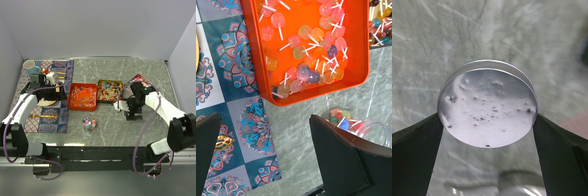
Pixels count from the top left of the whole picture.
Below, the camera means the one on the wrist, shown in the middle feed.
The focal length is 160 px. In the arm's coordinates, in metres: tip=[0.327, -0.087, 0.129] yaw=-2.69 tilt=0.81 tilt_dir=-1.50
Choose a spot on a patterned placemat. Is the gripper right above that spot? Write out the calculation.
Patterned placemat: pixel (252, 118)
Spot straight below the gripper: (242, 100)
Gap right in the image ≈ 0.016 m
Gap up in the image ≈ -0.031 m
Image right, in the arm's axes = (cos(yaw), sin(yaw)) = (cos(-2.69), sin(-2.69)) = (-0.900, -0.436)
Image up, in the arm's axes = (-sin(yaw), cos(yaw)) = (0.436, -0.900)
Move = gap right · image right + gap up · image up = 0.016 · (-0.900, -0.436) + (-0.031) · (0.436, -0.900) = (-0.028, 0.021) m
Goal = tip + move = (0.327, -0.087) + (-0.028, 0.021) = (0.299, -0.066) m
Distance to move = √((-0.028)² + 0.021²) = 0.035 m
Lined up (within 0.02 m)? 0.035 ≥ 0.02, so no
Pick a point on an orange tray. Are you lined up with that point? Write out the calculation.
Orange tray: pixel (312, 45)
Spot straight below the gripper: (242, 100)
Gap right in the image ≈ 0.124 m
Gap up in the image ≈ 0.092 m
Image right, in the arm's axes = (cos(yaw), sin(yaw)) = (cos(-2.69), sin(-2.69)) = (-0.900, -0.436)
Image up, in the arm's axes = (-sin(yaw), cos(yaw)) = (0.436, -0.900)
Move = gap right · image right + gap up · image up = 0.124 · (-0.900, -0.436) + 0.092 · (0.436, -0.900) = (-0.071, -0.137) m
Goal = tip + move = (0.327, -0.087) + (-0.071, -0.137) = (0.256, -0.224) m
Distance to move = √((-0.071)² + (-0.137)²) = 0.154 m
Lined up (within 0.02 m)? 0.154 ≥ 0.02, so no
